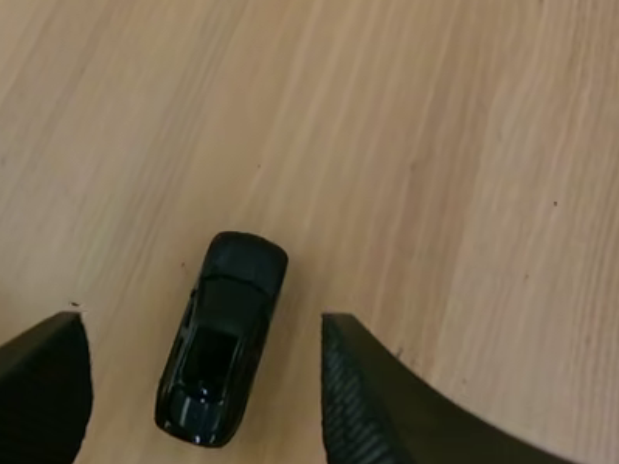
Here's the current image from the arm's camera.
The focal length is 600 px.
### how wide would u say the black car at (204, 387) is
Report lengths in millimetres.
27

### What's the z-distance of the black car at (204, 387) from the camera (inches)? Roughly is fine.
7

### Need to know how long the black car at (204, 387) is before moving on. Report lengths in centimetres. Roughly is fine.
7

